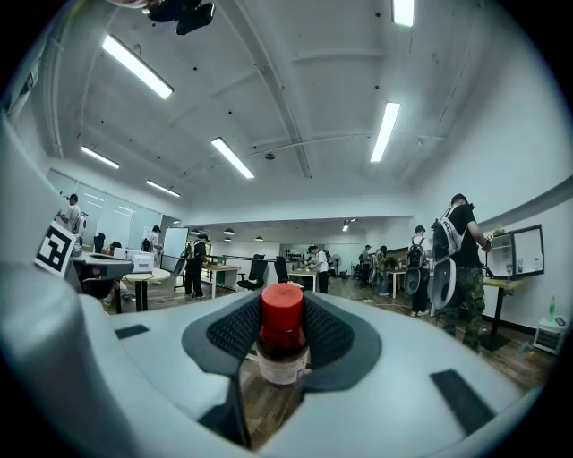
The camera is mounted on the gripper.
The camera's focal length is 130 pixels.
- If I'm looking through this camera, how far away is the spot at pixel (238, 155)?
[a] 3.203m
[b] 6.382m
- a
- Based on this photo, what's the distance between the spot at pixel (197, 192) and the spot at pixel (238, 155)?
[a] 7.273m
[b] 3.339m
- b
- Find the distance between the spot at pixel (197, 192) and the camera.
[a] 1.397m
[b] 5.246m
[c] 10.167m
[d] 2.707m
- b
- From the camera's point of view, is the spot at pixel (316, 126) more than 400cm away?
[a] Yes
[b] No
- b
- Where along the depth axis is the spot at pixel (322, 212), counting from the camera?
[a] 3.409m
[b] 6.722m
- a
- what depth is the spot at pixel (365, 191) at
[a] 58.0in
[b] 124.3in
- b
